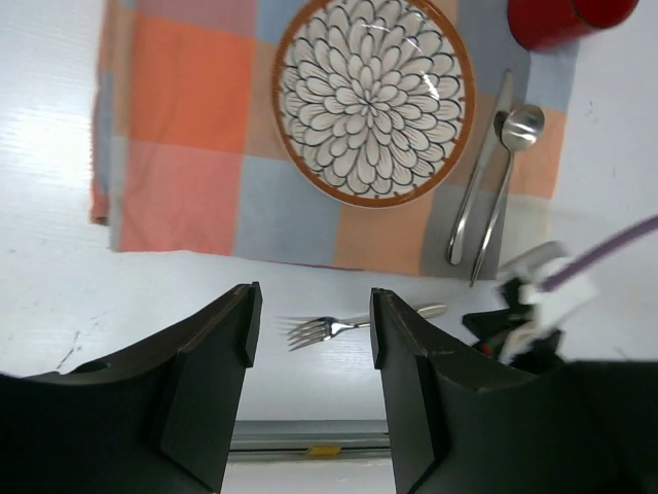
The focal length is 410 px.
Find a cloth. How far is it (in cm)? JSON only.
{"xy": [195, 174], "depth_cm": 37.2}
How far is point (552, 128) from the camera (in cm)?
46.3
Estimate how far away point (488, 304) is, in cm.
49.3
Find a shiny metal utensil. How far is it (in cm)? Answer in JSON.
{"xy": [521, 129], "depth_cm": 45.1}
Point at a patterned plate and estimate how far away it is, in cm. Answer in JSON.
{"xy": [373, 86], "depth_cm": 40.2}
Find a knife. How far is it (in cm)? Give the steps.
Position in the image: (506, 97)
Endpoints: (451, 262), (512, 76)
Size in pixels = sqrt((512 - 451)^2 + (262 - 76)^2) = 196 px
Physical size: about 21.8 cm
Depth = focal length * physical size / size in pixels = 410 * 21.8 / 196 = 45.6 cm
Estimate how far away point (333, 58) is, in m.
0.386
